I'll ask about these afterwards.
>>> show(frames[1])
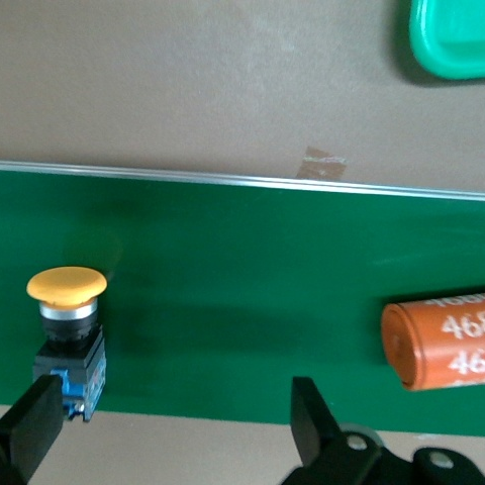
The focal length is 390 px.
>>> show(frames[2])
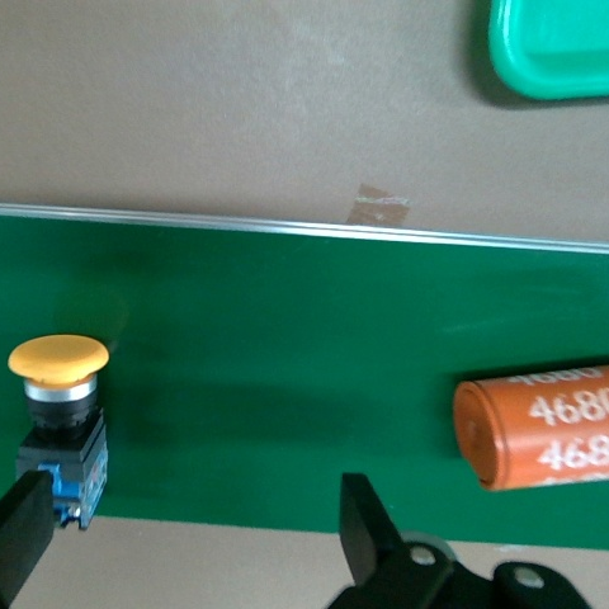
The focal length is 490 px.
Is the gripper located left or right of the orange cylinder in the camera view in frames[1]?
left
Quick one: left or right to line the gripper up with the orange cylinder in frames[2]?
right
